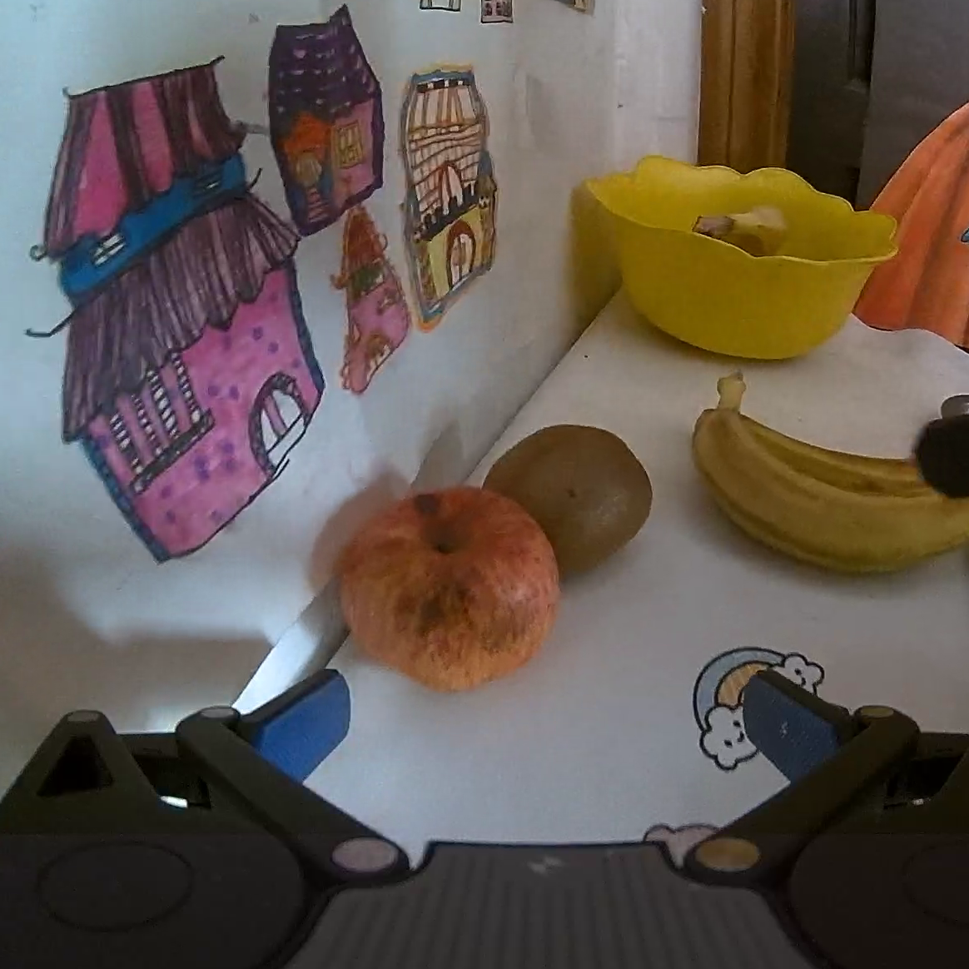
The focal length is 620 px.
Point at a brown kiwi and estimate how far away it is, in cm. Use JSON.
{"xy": [573, 494], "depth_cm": 22.0}
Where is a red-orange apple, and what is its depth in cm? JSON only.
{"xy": [452, 586], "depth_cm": 16.6}
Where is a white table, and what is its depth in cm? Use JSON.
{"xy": [627, 723], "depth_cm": 19.1}
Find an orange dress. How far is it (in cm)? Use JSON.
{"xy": [942, 233], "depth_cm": 60.2}
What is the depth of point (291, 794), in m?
0.073
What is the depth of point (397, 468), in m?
0.221
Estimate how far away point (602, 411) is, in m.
0.340
